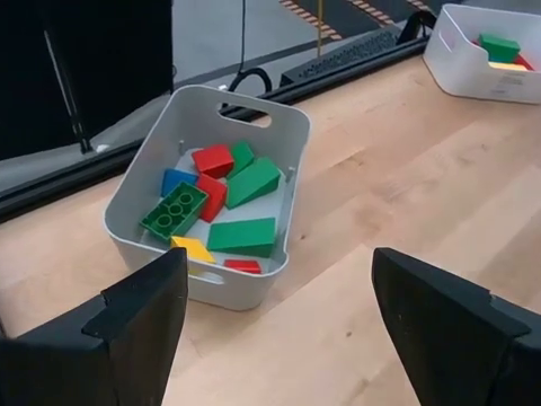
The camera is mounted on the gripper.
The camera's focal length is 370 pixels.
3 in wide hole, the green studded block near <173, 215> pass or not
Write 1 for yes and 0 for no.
1
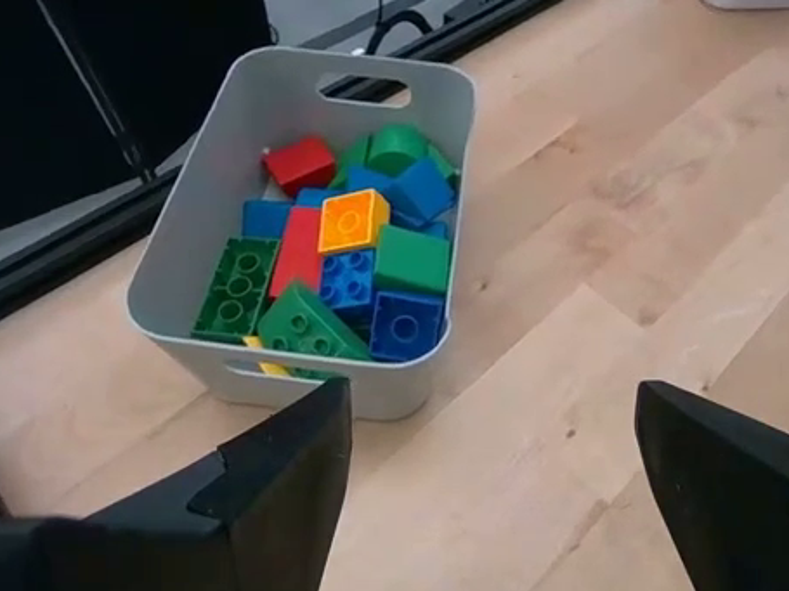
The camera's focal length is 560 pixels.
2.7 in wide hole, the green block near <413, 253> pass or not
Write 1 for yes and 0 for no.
1
